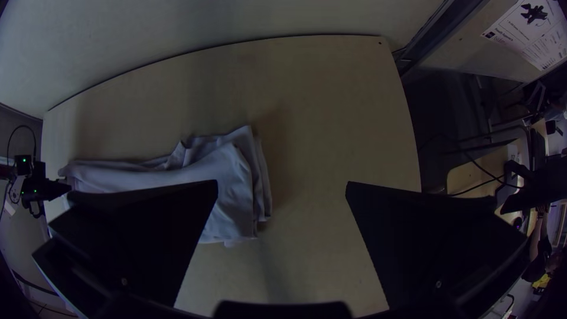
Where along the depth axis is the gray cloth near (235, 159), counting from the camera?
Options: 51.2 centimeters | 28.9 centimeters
28.9 centimeters
